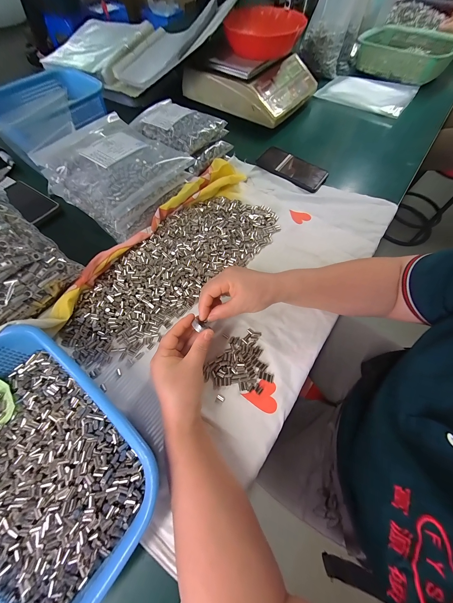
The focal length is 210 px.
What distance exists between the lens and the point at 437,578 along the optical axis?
13.4 centimetres

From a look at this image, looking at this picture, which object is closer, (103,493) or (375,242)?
(103,493)

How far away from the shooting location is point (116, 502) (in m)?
0.22

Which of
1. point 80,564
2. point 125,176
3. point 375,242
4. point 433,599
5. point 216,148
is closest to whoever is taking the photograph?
point 433,599

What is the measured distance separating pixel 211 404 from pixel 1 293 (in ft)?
0.98

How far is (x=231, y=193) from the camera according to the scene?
18.91 inches

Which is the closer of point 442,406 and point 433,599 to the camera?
point 433,599

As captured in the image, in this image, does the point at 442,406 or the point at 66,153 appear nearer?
the point at 442,406

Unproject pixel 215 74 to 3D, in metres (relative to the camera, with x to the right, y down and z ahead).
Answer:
(-0.029, -0.611, 0.570)

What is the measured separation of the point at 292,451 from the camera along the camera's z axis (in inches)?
15.02

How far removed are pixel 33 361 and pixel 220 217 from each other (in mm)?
389

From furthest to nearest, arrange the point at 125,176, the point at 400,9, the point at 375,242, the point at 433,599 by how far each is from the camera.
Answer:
the point at 400,9
the point at 375,242
the point at 125,176
the point at 433,599

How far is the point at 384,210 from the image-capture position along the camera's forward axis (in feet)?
1.48

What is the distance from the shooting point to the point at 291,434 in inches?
15.70

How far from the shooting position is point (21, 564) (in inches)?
7.90

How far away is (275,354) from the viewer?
0.32m

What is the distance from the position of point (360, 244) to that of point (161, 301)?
391mm

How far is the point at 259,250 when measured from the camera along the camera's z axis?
0.41 metres

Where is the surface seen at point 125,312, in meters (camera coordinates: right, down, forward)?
(-0.164, 0.018, 0.343)

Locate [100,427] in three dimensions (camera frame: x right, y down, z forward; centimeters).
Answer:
(-14.9, 14.9, 25.1)

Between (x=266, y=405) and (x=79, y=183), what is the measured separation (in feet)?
1.52

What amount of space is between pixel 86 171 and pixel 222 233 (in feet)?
0.82

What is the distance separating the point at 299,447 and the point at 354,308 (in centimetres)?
26.9
